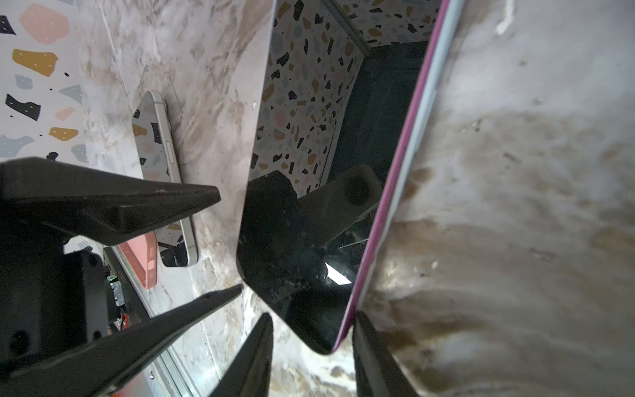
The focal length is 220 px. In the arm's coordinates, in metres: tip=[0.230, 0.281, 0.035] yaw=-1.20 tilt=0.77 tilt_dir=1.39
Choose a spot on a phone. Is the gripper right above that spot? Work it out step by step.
Phone: pixel (298, 182)
Going straight down, the gripper lands at: (315, 320)
Offset right in the picture: about -0.016 m
Offset up in the picture: about 0.056 m
Picture right, in the arm's axes = (cos(yaw), sin(yaw)) = (cos(-1.20), sin(-1.20)) = (0.362, -0.932)
Picture up, in the arm's axes = (-sin(yaw), cos(yaw)) = (0.932, 0.362)
Move = offset right * picture right + offset up * picture up = -0.016 * (0.362, -0.932) + 0.056 * (0.932, 0.362) = (0.046, 0.035) m
Goal = tip + move = (0.230, 0.281) + (0.046, 0.035) = (0.276, 0.316) m
Length of the move = sqrt(0.046^2 + 0.035^2) = 0.058 m
Lined up (within 0.02 m)? 0.058 >= 0.02, so no
